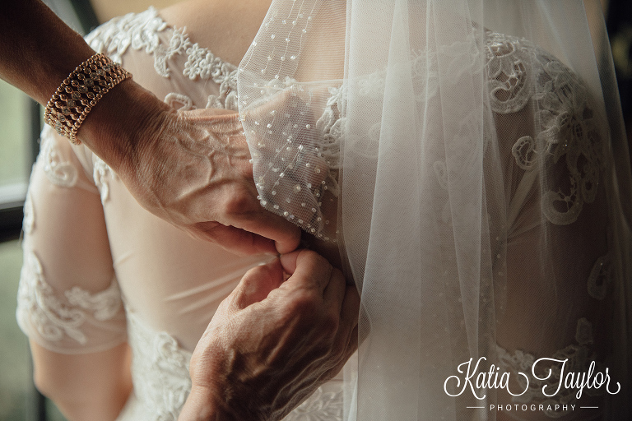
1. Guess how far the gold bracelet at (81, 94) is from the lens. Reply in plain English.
Roughly 0.377 m.
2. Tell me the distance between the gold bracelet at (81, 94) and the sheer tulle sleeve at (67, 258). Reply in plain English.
Around 0.158 m.
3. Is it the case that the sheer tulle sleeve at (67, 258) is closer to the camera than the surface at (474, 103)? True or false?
false
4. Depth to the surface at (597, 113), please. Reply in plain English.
Close to 0.387 m.
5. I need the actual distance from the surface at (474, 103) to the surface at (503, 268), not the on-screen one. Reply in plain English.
Roughly 0.102 m in a straight line.
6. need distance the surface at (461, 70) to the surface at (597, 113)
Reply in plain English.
approx 0.102 m
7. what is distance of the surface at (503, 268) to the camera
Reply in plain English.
The camera is 0.368 m from the surface at (503, 268).
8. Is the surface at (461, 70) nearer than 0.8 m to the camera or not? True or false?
true
